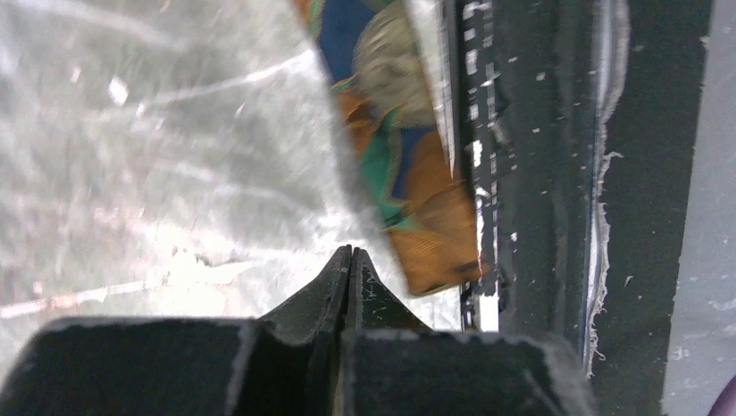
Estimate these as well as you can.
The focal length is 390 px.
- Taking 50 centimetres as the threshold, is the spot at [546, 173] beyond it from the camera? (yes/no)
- no
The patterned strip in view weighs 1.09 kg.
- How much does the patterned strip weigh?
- 1.09 kg.
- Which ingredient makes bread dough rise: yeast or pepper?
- Yeast.
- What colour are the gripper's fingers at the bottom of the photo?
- Black.
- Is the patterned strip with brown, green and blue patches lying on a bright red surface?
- No, the surface is grey.
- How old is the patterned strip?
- Can't tell from the photo.
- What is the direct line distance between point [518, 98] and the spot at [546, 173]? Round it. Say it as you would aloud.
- four centimetres
